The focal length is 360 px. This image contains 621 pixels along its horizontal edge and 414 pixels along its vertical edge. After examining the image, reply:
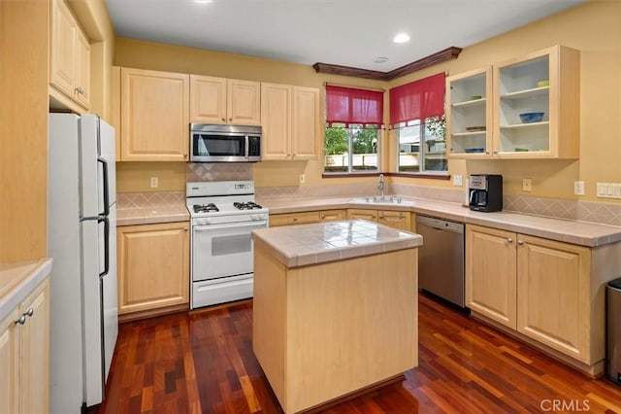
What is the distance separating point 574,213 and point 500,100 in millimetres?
1110

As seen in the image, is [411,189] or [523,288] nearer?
[523,288]

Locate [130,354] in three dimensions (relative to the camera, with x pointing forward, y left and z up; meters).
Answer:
(2.62, 1.31, -1.07)

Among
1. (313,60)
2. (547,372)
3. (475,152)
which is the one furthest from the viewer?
(313,60)

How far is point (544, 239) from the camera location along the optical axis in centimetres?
253

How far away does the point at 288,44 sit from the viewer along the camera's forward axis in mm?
3744

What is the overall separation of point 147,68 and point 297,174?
6.52 feet

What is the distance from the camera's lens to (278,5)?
2869 millimetres

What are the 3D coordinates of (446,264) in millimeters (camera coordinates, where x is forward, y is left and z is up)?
(3387, -1278, -541)

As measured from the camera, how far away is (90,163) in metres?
1.88

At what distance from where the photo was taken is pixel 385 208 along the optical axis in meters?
3.91

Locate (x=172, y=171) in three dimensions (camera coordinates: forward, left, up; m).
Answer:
(3.81, 1.46, 0.37)

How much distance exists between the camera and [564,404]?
205 cm

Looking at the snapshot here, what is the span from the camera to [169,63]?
3.75m

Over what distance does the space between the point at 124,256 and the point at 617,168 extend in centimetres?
390

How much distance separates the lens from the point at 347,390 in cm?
202

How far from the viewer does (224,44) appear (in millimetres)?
3740

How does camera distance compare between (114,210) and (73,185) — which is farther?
(114,210)

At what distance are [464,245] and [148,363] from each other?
2667 millimetres

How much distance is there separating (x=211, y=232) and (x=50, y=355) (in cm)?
166

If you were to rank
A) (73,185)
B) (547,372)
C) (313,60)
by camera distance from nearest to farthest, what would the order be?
(73,185), (547,372), (313,60)

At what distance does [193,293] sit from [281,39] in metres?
2.61

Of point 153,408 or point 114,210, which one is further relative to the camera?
point 114,210
